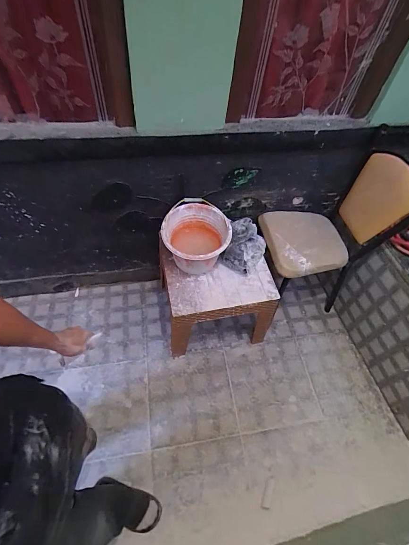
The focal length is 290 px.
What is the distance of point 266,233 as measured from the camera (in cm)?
134.0

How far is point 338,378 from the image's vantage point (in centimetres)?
143.3

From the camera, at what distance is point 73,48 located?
75.4 cm

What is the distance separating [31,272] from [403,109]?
1.68 meters

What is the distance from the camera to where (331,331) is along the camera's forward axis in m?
1.56

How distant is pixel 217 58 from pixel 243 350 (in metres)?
1.22

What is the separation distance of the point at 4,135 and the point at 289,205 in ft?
3.70

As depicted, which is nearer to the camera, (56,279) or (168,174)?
(168,174)

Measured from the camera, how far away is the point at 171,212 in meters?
1.16

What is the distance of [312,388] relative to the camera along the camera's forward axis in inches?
55.27

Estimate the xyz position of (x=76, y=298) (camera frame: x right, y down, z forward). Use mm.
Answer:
(-685, 139, 1564)

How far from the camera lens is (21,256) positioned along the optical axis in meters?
1.31

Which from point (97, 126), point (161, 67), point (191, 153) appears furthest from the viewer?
point (191, 153)

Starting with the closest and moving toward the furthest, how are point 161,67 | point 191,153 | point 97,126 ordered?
point 161,67 < point 97,126 < point 191,153

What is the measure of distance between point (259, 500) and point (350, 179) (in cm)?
137.4

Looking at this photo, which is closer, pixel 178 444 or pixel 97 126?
pixel 97 126

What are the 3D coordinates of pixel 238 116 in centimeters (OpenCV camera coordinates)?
(11.4, -52.2, 96.4)

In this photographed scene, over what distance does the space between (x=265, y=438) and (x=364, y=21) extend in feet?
4.89

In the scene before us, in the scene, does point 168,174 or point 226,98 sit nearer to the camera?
point 226,98

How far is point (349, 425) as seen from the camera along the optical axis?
1.33 metres

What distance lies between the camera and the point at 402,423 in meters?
1.31

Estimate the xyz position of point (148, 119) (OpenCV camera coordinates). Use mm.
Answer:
(-220, -605, 1135)

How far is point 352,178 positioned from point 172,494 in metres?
1.50
